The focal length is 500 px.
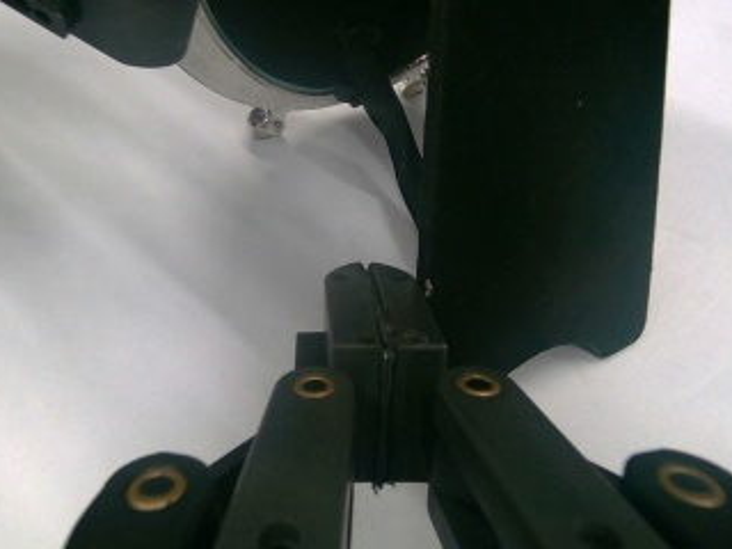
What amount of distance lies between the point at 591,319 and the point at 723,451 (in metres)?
0.041

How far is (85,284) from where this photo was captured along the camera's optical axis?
0.425 ft

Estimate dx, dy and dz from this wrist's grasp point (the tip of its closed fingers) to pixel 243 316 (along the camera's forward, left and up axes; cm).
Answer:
(1.6, 3.2, -0.5)

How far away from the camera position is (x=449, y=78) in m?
0.093

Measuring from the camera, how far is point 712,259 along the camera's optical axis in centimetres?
15.3

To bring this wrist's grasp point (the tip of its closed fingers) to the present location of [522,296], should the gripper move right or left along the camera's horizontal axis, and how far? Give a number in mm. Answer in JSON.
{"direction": "right", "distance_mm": 35}

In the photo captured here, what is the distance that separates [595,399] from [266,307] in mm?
85

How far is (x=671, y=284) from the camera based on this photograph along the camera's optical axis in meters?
0.146

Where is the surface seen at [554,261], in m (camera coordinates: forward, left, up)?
(0.117, -0.042, 0.003)

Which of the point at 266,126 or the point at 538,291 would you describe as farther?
the point at 266,126

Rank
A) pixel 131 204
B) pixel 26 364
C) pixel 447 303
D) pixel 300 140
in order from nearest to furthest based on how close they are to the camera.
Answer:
pixel 447 303 < pixel 26 364 < pixel 131 204 < pixel 300 140

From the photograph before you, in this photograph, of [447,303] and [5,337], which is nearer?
[447,303]

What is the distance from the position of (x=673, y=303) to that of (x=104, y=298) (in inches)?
6.11

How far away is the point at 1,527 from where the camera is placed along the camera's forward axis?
9.7cm

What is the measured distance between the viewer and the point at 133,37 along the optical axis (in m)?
0.088

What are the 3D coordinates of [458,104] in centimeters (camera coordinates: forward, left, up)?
(9.6, -1.7, 3.2)

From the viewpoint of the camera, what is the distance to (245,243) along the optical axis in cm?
14.2

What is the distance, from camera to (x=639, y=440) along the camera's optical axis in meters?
0.121

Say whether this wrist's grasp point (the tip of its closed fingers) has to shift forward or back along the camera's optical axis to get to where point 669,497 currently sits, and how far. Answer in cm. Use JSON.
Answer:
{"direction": "back", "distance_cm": 6.1}

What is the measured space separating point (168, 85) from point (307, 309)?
10.7 cm

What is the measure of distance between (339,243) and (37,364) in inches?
3.34

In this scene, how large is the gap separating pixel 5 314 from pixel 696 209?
0.668 feet

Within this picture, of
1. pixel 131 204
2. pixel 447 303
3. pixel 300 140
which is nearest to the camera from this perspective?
pixel 447 303

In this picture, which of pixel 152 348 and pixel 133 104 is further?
pixel 133 104

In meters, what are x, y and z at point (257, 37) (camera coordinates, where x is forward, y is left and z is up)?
(0.115, 0.026, 0.056)

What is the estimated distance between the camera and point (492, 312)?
0.105 meters

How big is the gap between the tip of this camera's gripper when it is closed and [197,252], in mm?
55
